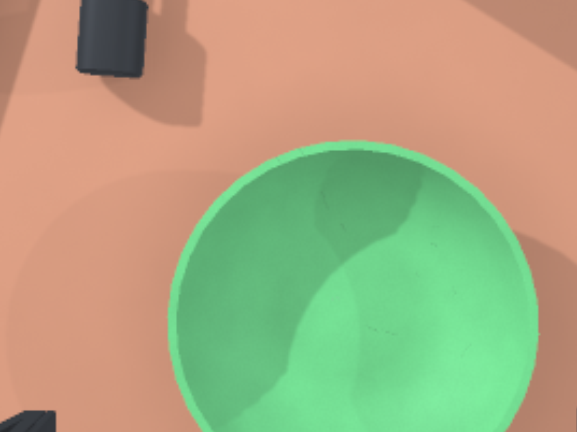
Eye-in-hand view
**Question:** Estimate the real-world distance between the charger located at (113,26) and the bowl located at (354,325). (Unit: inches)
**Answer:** 5.4

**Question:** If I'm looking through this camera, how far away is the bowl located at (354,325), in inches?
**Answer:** 11.6

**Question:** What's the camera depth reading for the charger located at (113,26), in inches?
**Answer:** 10.6

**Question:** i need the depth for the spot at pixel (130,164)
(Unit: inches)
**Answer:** 11.6

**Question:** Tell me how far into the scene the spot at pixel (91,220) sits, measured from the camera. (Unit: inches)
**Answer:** 11.7

